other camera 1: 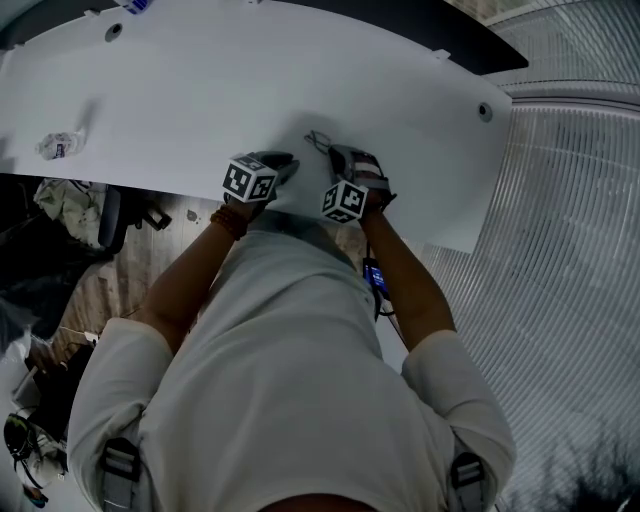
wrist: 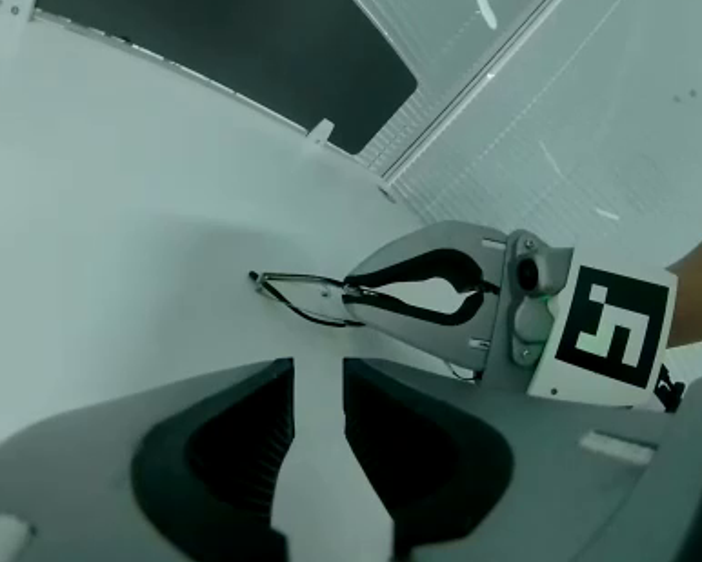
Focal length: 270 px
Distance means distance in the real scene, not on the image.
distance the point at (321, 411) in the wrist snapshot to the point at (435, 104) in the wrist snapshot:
82.9 cm
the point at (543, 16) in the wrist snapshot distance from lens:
51.1 cm
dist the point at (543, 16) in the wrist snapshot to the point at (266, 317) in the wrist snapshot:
108.0 cm
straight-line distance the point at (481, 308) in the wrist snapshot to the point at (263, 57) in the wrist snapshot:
44.4 cm
